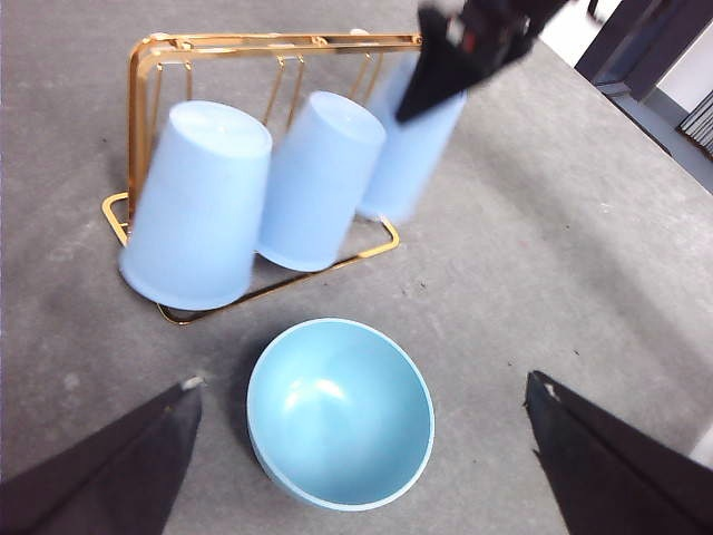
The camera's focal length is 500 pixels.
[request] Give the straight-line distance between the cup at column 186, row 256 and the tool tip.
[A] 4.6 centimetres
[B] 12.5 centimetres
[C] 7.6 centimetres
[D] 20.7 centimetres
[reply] [D]
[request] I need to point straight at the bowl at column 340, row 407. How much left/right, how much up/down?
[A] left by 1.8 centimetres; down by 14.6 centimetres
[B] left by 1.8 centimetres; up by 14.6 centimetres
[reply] [A]
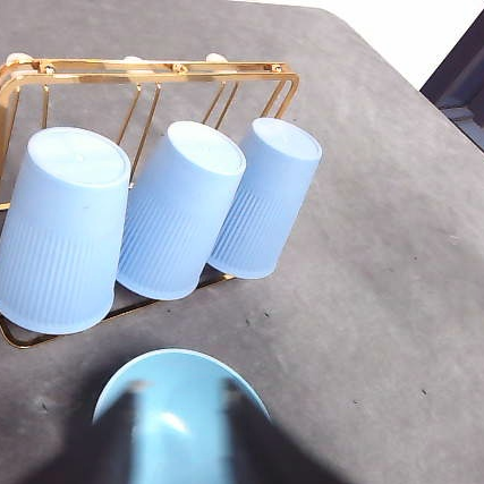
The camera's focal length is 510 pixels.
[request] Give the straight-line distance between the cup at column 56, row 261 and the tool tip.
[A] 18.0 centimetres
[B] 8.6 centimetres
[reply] [A]
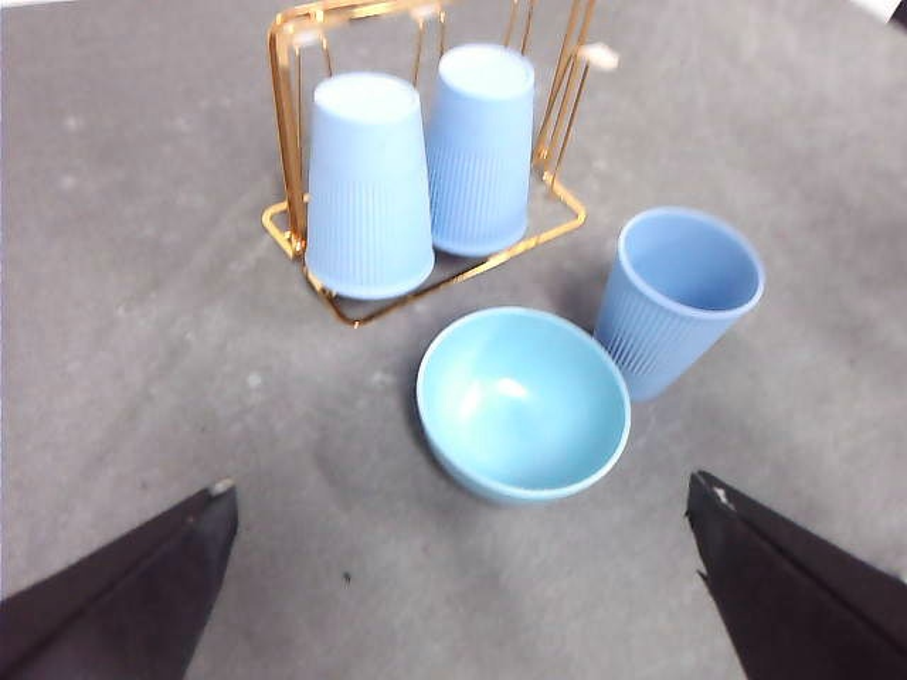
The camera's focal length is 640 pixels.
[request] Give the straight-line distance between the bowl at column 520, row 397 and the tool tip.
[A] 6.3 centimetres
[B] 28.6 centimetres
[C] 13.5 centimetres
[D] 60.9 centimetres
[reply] [B]
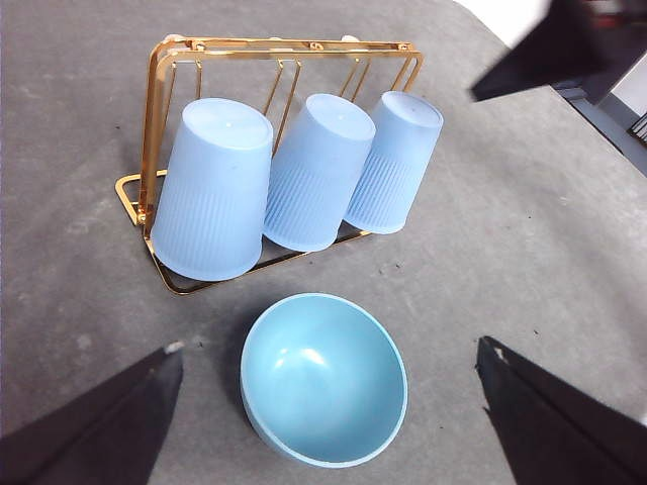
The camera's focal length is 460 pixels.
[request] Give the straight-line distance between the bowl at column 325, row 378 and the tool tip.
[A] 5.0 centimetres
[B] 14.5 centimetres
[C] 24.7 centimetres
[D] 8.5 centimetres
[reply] [C]
